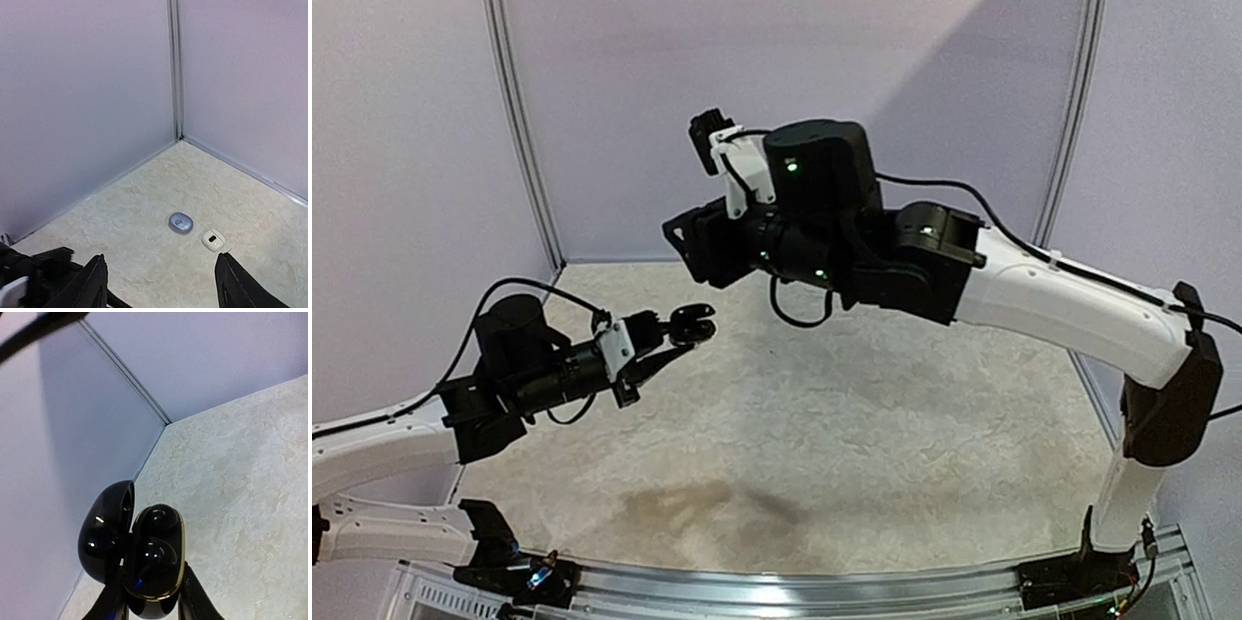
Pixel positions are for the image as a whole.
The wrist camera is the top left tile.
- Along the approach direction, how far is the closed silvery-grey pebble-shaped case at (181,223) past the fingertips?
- 13.2 inches
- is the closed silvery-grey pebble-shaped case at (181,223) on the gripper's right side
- yes
